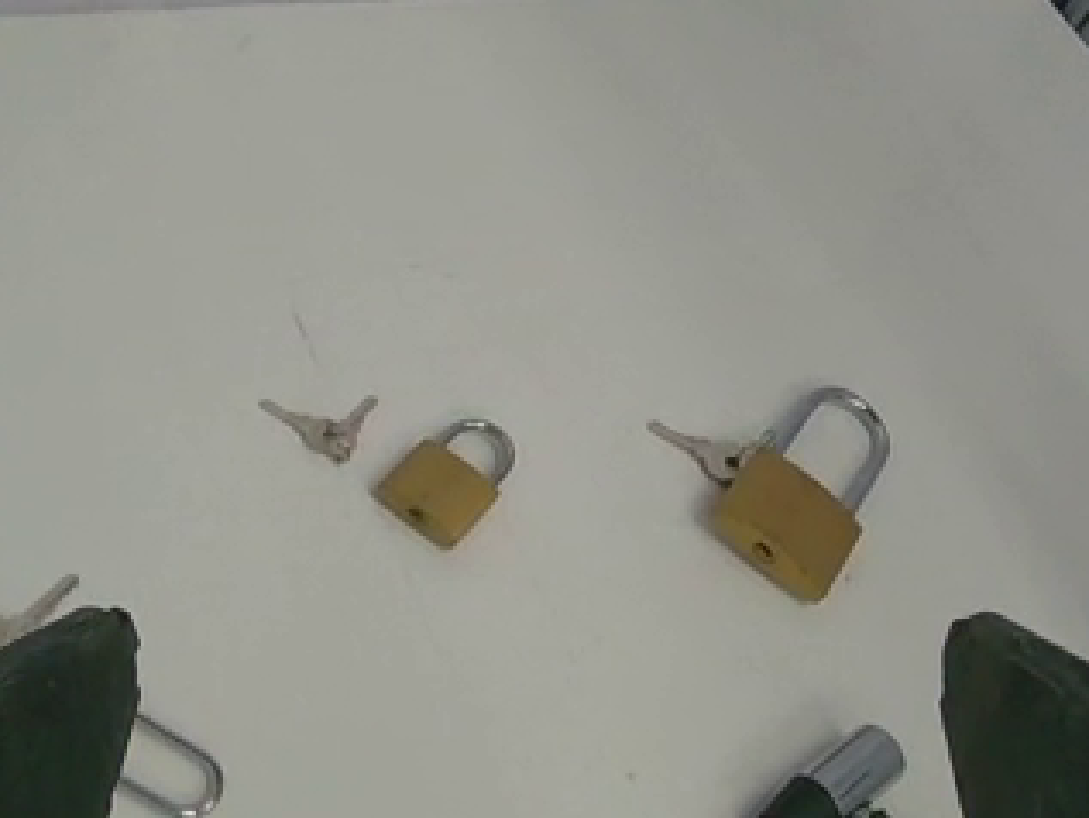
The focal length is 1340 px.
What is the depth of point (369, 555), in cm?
49.6
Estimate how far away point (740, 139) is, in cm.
69.8
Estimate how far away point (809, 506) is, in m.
0.553
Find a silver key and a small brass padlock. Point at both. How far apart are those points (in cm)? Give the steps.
Silver key: at (331, 438), depth ≈ 51.6 cm
Small brass padlock: at (798, 531), depth ≈ 54.4 cm
Gap across the image ≈ 18.8 cm
Depth gap = 54.4 - 51.6 = 2.8 cm
Distance = √(gap across the image² + depth gap²) = √(18.8² + 2.8²) = 19.0 cm
